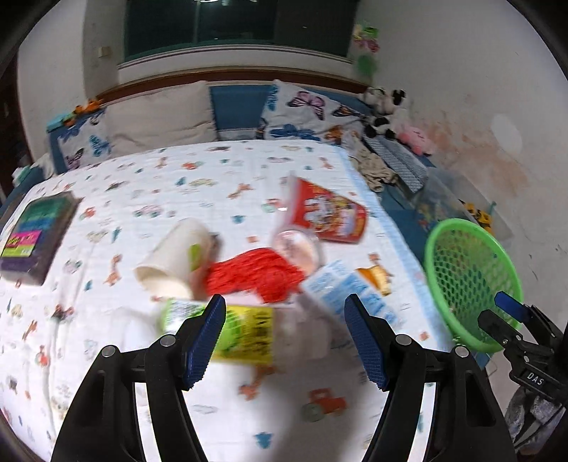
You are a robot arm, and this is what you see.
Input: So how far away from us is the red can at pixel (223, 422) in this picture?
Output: red can not visible
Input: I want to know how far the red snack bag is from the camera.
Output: approx. 26.2 centimetres
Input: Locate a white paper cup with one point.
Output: (174, 256)
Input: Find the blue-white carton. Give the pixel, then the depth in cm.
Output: (341, 288), 21.4 centimetres
